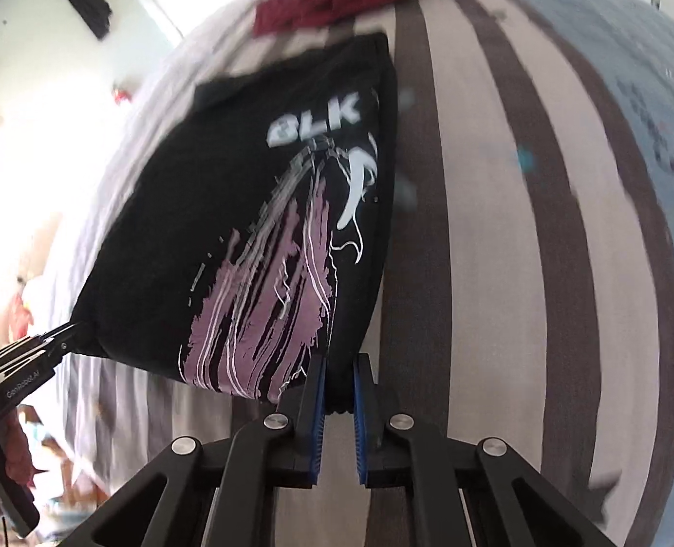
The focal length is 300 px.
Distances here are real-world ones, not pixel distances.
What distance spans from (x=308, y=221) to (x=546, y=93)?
25.0 cm

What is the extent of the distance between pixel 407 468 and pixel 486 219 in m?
0.158

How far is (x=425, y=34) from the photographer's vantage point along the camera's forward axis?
258 millimetres

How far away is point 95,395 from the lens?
21.3cm

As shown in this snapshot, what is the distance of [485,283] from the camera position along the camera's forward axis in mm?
160

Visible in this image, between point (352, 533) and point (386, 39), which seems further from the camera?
point (386, 39)

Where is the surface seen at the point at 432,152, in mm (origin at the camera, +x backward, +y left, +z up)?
(-200, -70, 90)

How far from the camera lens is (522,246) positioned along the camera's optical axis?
0.160m

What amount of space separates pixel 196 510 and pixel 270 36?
0.559 m

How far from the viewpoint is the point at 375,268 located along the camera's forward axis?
0.153 m

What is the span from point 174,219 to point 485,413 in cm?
26.7

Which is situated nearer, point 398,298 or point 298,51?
point 398,298

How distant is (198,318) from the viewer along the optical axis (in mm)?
180

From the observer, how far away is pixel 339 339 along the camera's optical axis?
0.456ft

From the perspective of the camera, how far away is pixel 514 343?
0.144 m

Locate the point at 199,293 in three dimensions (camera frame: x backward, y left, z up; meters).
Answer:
(-0.189, 0.094, -0.013)

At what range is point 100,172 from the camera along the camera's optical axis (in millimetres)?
403

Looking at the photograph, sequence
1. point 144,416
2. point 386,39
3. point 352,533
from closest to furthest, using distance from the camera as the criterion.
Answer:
1. point 352,533
2. point 144,416
3. point 386,39

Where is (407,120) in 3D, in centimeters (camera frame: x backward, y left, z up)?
(-21.7, -5.7, 12.5)

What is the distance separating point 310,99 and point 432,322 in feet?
0.669

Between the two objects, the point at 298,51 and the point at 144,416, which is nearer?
the point at 144,416

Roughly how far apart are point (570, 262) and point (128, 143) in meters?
0.611

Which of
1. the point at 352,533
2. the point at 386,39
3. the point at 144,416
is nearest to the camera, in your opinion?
the point at 352,533
